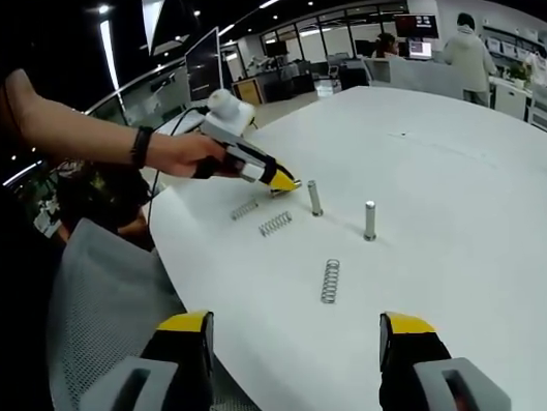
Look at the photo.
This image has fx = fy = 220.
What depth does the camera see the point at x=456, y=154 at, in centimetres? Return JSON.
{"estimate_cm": 34.8}

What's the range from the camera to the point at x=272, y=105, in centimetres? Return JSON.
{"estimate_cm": 454.7}

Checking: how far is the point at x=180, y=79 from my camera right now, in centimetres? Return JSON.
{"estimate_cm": 476.5}

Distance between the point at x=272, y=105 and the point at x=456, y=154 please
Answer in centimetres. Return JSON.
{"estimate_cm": 472.8}

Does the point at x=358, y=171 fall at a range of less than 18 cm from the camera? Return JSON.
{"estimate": false}

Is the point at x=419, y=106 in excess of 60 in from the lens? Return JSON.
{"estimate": false}

